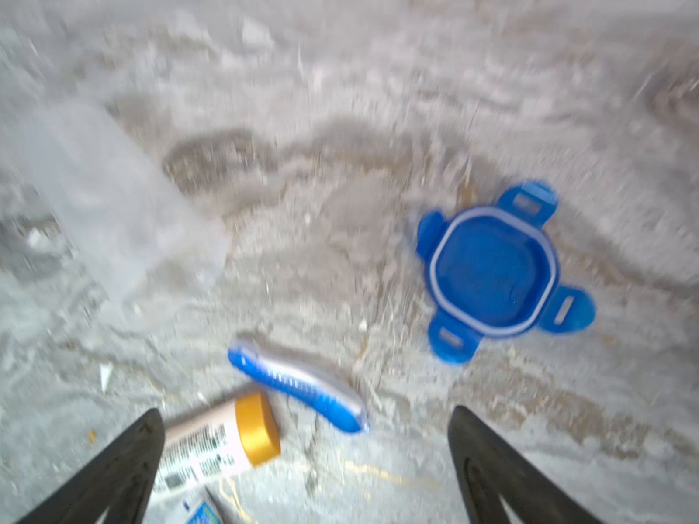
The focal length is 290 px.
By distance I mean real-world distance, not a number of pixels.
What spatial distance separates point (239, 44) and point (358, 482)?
35.1 cm

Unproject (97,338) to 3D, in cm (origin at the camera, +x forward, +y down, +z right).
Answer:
(21.5, 5.9, -20.7)

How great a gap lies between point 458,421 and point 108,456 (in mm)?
100

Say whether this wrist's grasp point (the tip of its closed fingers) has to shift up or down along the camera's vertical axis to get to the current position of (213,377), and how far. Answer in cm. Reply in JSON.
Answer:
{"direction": "down", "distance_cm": 3.4}

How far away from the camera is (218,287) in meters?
0.225

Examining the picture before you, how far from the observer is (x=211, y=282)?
0.738 ft

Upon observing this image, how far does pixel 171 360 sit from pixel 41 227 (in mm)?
168

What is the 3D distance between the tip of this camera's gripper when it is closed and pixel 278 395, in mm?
135

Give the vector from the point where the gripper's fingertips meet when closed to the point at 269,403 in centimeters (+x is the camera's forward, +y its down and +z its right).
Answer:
(12.0, 4.9, -4.8)

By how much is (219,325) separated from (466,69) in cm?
28.2

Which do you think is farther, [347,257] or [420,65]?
[420,65]

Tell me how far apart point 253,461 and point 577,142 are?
0.325m

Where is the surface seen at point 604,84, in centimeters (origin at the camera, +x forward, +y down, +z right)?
(26.0, -13.1, 19.8)

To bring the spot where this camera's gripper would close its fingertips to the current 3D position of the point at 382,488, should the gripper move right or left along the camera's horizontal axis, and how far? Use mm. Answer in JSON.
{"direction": "right", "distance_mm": 34}

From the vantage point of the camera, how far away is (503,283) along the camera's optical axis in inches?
9.24

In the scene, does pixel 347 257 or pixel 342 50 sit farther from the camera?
pixel 342 50

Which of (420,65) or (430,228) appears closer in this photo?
(430,228)

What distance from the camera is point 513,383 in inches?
8.89

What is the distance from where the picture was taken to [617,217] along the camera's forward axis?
24.6cm

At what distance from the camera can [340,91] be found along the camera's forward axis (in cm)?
25.2

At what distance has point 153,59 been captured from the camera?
25.1 centimetres

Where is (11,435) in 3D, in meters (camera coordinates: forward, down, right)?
(0.201, 0.131, -0.273)

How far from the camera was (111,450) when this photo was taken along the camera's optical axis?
2.55 inches

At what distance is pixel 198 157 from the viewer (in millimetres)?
239

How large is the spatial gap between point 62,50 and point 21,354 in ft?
0.893
